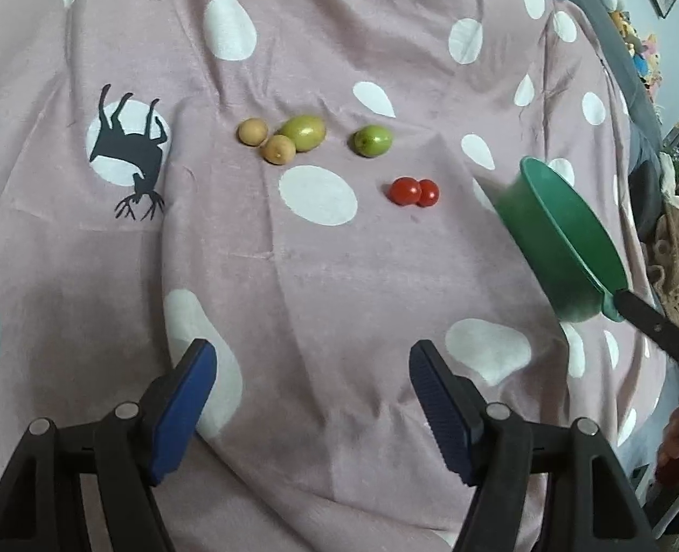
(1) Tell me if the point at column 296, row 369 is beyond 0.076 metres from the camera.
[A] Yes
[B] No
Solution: [A] Yes
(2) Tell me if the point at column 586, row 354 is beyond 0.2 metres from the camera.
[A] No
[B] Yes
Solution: [B] Yes
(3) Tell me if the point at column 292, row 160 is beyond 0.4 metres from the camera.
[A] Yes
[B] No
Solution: [B] No
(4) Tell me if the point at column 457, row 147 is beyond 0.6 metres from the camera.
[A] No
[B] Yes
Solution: [A] No
